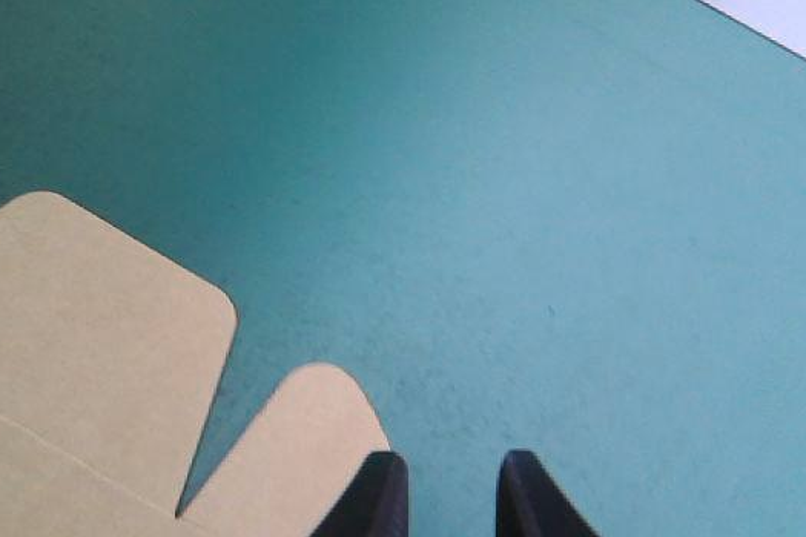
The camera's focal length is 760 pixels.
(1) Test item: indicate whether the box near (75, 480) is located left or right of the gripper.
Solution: Easy: left.
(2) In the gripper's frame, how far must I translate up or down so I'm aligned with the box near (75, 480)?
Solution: You'd move 119 mm down.
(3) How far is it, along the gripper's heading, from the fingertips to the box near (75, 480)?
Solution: 186 mm ahead.
